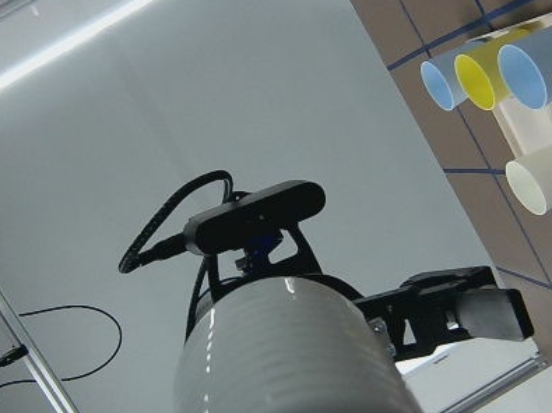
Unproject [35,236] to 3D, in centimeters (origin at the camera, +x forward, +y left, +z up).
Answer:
(240.3, 89.4, -11.2)

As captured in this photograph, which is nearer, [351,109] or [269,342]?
[269,342]

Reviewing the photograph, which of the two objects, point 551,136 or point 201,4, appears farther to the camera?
point 201,4

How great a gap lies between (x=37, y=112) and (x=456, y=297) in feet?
7.53

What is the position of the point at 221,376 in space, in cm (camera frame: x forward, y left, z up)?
(15.5, 1.3, -4.1)

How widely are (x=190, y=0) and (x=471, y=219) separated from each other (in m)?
1.49

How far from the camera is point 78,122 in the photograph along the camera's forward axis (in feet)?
7.83

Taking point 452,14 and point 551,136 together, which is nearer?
point 551,136

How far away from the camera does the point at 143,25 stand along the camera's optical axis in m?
2.38

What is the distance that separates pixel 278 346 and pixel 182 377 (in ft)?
0.12

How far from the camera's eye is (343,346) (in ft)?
0.52

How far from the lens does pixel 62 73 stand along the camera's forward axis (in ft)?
7.76

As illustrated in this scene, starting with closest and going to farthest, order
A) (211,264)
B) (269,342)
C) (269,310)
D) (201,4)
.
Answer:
1. (269,342)
2. (269,310)
3. (211,264)
4. (201,4)

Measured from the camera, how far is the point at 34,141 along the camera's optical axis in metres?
2.37

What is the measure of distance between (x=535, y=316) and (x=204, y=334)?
1.26m

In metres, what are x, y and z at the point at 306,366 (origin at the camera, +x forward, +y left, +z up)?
(0.146, -0.007, -0.036)

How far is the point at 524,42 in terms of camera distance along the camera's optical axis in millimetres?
662

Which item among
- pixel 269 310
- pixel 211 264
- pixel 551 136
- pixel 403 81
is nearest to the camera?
pixel 269 310

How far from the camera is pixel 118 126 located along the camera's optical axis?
2403 millimetres

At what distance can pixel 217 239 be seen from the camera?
0.37 metres

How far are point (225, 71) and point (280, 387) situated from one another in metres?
2.36

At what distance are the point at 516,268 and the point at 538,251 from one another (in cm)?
15.8

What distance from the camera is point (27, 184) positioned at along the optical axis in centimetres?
238.5
